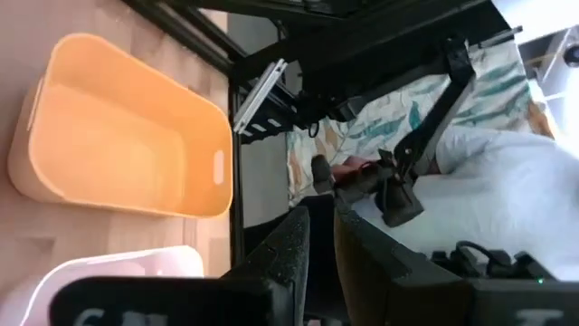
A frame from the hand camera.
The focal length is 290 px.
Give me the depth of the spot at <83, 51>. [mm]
261
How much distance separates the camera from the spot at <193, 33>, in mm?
467
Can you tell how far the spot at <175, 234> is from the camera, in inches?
15.0
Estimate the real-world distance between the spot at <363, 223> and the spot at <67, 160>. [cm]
30.9
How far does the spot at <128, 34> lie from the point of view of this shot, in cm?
37.9
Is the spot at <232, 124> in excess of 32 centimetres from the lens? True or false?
True
